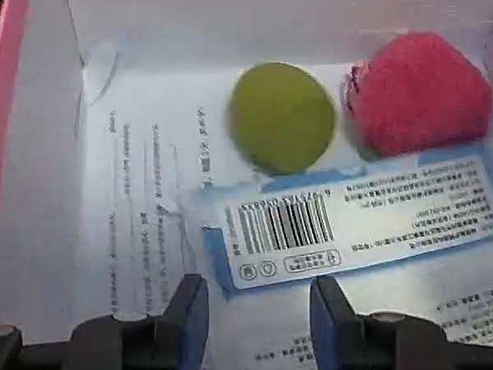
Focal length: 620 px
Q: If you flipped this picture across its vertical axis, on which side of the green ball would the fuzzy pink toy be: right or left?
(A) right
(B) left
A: B
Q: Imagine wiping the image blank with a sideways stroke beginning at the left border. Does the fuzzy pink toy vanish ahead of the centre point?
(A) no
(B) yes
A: A
